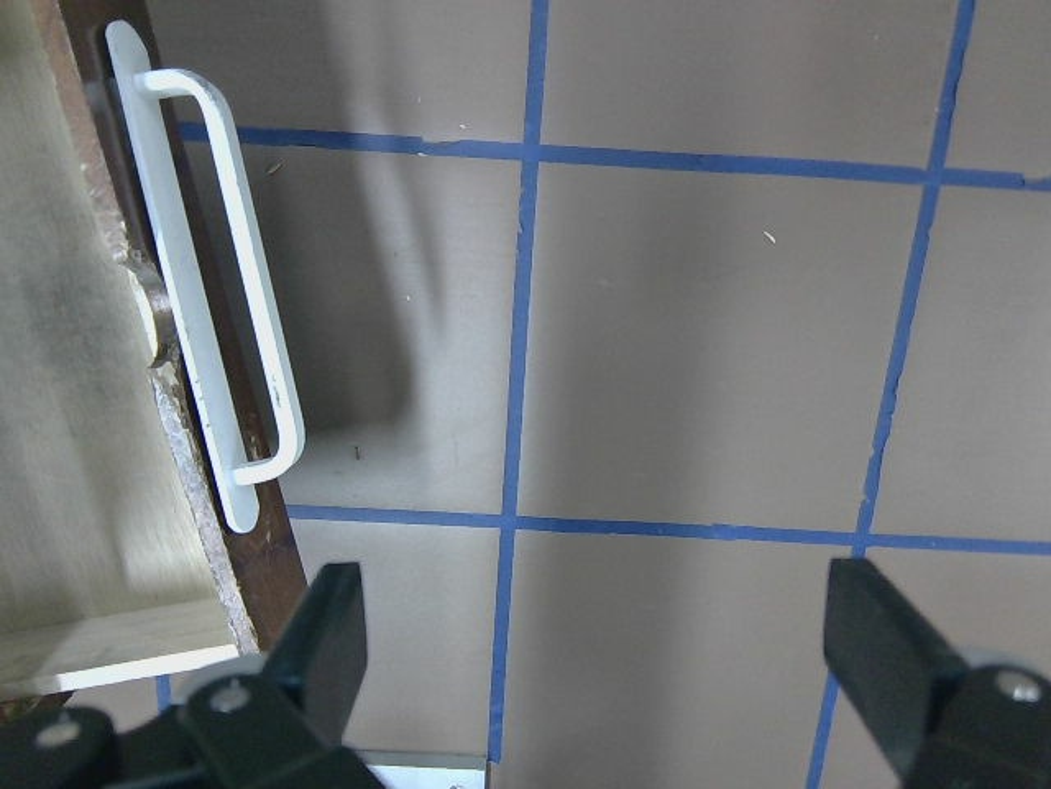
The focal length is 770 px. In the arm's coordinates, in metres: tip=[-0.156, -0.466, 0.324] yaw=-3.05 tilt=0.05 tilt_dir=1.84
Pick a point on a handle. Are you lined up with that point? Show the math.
Handle: pixel (263, 304)
Where the gripper would land: (564, 322)
Offset right in the image ≈ -0.123 m
Offset up in the image ≈ 0.035 m
Image right, in the arm's axes = (cos(yaw), sin(yaw)) = (cos(-3.05), sin(-3.05)) = (-0.996, -0.091)
Image up, in the arm's axes = (-sin(yaw), cos(yaw)) = (0.091, -0.996)
Move = offset right * image right + offset up * image up = -0.123 * (-0.996, -0.091) + 0.035 * (0.091, -0.996) = (0.126, -0.024) m
Target = tip + move = (-0.156, -0.466) + (0.126, -0.024) = (-0.030, -0.490) m
Length of the move = sqrt(0.126^2 + (-0.024)^2) = 0.128 m
Lined up (within 0.02 m)? 0.128 >= 0.02, so no
